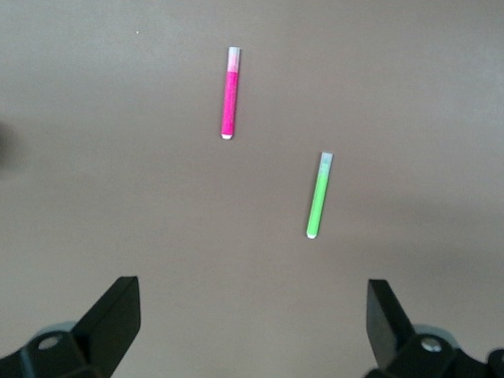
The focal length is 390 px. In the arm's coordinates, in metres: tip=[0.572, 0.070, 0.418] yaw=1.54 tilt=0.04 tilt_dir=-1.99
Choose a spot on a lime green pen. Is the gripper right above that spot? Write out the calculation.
Lime green pen: at (326, 156)
Spot straight below the gripper: (282, 158)
Offset right in the image: about 0.065 m
Offset up in the image: about 0.003 m
Image right, in the arm's axes = (cos(yaw), sin(yaw)) = (cos(1.54), sin(1.54)) = (0.031, 1.000)
Image up, in the arm's axes = (-sin(yaw), cos(yaw)) = (-1.000, 0.031)
Move = offset right * image right + offset up * image up = 0.065 * (0.031, 1.000) + 0.003 * (-1.000, 0.031) = (-0.001, 0.065) m
New position = tip + move = (0.572, 0.070) + (-0.001, 0.065) = (0.571, 0.135) m
Distance to move = sqrt((-0.001)^2 + 0.065^2) = 0.065 m
Lined up (within 0.02 m)? 0.065 >= 0.02, so no
